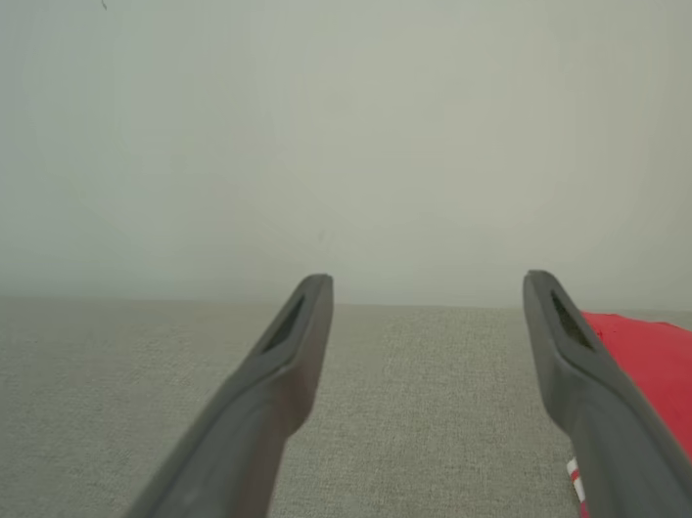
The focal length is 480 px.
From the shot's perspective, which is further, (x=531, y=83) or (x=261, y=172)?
(x=261, y=172)

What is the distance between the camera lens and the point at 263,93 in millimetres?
522

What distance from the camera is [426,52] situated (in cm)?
46.3

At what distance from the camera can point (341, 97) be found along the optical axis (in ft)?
1.65

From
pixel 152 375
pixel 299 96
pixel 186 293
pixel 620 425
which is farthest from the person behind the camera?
pixel 186 293

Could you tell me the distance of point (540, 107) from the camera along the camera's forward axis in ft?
1.48

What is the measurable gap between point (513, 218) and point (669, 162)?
168 millimetres

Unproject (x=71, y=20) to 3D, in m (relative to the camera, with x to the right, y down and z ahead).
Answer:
(-0.273, -0.242, 0.546)

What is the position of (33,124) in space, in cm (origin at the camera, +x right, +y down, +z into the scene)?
(-34.2, -14.9, 60.6)

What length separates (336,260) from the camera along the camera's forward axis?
0.58m

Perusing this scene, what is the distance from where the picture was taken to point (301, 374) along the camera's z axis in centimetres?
9.0

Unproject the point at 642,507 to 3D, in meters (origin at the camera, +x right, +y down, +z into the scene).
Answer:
(0.038, 0.033, 0.055)

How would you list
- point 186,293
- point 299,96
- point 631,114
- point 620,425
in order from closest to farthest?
point 620,425 < point 631,114 < point 299,96 < point 186,293

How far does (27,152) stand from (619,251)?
68.1cm

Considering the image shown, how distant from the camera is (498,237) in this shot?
515 millimetres

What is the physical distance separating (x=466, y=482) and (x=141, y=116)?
508 millimetres

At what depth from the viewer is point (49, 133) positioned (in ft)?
1.99

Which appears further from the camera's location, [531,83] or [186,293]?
[186,293]

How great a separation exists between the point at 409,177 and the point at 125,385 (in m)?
0.32

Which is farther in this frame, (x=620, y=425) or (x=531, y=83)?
(x=531, y=83)

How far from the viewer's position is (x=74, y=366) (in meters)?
0.38

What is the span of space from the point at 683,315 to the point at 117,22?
0.62 meters

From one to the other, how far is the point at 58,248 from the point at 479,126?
53.7 cm
